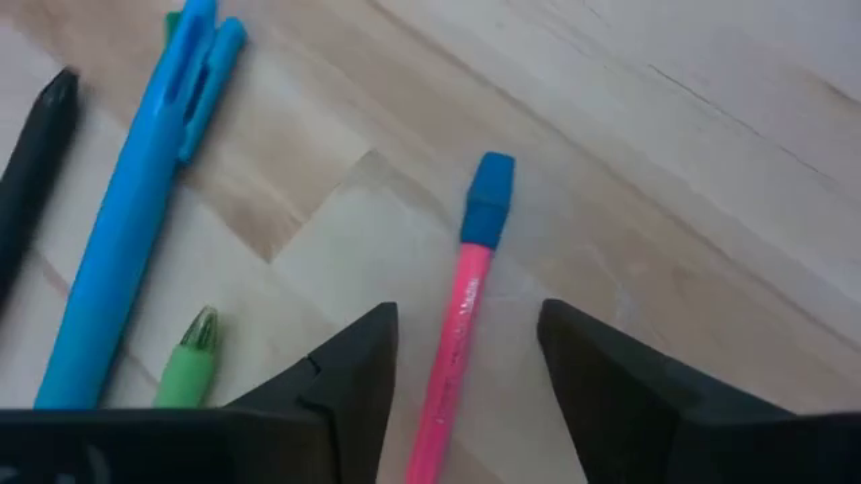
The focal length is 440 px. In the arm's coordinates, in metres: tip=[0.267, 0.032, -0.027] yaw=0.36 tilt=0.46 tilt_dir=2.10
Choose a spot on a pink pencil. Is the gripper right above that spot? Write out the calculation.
Pink pencil: pixel (463, 303)
Spot straight below the gripper: (475, 319)
Gap right in the picture ≈ -0.003 m
Gap up in the picture ≈ 0.004 m
Picture right, in the arm's axes = (cos(yaw), sin(yaw)) = (cos(0.36), sin(0.36)) = (0.936, 0.352)
Picture up, in the arm's axes = (-sin(yaw), cos(yaw)) = (-0.352, 0.936)
Move = gap right × picture right + gap up × picture up = -0.003 × (0.936, 0.352) + 0.004 × (-0.352, 0.936) = (-0.004, 0.003) m
New position = tip + move = (0.267, 0.032) + (-0.004, 0.003) = (0.263, 0.035) m
Length of the move = √((-0.004)² + 0.003²) = 0.005 m
Lined up (within 0.02 m)? 0.005 < 0.02, so yes
